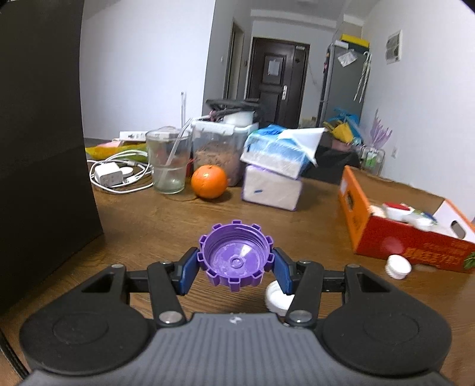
**Question:** Quick check: is the purple cap at pixel 236,257 more than 10 cm wide?
A. Yes B. No
**Answer:** B

**Question:** Taking the purple cap at pixel 236,257 as the reference, is the red box at pixel 410,246 farther or closer from the camera's point of view?
A. farther B. closer
**Answer:** A

**Question:** The purple cap at pixel 236,257 is fixed in place; which horizontal direction should the red box at pixel 410,246 be shifted to reach it?
A. right B. left
**Answer:** B

